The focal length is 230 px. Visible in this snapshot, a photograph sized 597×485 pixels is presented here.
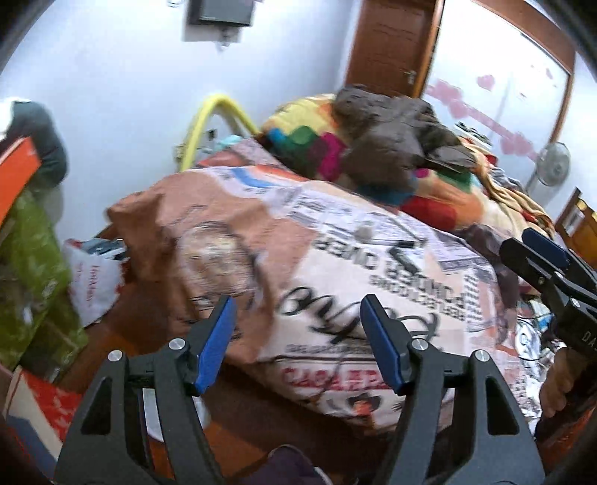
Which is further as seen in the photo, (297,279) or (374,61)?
(374,61)

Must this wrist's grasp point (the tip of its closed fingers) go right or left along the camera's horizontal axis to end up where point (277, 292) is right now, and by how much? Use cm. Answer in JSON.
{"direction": "left", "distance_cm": 3.2}

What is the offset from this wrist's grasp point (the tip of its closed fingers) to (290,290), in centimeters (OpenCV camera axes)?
(-1.2, 4.1, 21.6)

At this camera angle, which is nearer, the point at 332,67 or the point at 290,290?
the point at 290,290

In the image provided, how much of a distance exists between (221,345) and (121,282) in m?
0.940

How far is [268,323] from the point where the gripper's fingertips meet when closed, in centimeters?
22.8

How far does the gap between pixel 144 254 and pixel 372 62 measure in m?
2.965

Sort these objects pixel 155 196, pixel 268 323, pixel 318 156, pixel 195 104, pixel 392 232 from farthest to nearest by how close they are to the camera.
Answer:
pixel 195 104
pixel 318 156
pixel 392 232
pixel 155 196
pixel 268 323

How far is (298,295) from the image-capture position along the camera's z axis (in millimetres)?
344

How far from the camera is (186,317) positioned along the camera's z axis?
0.333 meters

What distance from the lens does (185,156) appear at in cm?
105.0

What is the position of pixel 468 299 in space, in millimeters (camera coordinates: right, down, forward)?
(346, 119, 362)

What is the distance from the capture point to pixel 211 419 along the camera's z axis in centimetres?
50.1

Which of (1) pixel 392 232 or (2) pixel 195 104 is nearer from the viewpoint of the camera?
(1) pixel 392 232

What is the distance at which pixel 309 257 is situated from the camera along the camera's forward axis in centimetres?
39.1

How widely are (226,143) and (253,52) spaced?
0.901 m

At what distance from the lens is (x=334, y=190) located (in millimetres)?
556

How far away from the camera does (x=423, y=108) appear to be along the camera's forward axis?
57.9 centimetres

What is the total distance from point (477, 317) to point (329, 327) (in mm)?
309

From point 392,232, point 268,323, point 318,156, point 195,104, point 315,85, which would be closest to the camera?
point 268,323

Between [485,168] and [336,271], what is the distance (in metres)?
0.766

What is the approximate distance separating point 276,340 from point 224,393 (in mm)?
462

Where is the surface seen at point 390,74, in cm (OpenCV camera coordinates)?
(108.6, -196.0, 201.8)

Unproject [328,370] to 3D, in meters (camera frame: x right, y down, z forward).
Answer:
(0.046, 0.201, 0.312)

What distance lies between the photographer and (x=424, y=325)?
319mm

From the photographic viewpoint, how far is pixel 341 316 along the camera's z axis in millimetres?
327

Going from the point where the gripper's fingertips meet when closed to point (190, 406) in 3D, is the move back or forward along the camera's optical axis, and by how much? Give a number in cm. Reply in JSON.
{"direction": "back", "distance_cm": 8.0}
